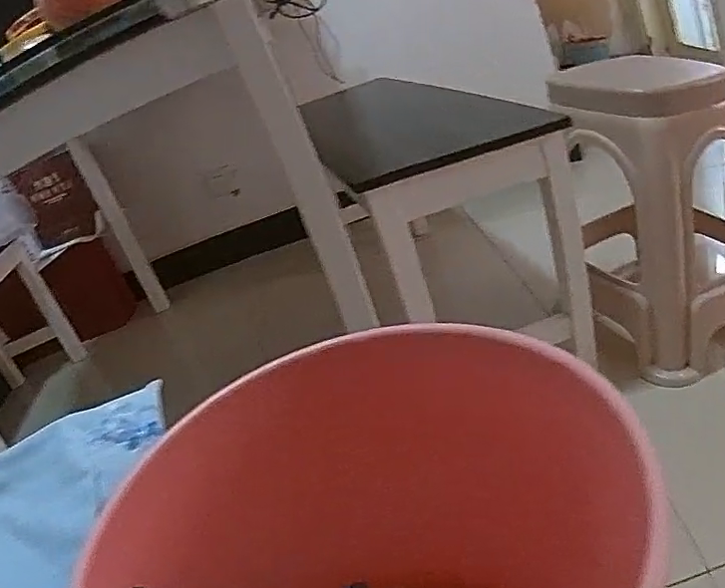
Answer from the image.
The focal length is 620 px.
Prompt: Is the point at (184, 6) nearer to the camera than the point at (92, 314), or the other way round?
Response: The point at (184, 6), by the look of it.

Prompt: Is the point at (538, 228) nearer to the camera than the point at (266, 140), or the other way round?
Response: The point at (538, 228), by the look of it.

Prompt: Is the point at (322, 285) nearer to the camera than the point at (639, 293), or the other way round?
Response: The point at (639, 293), by the look of it.

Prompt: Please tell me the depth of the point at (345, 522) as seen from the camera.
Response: Depth: 0.3 m.

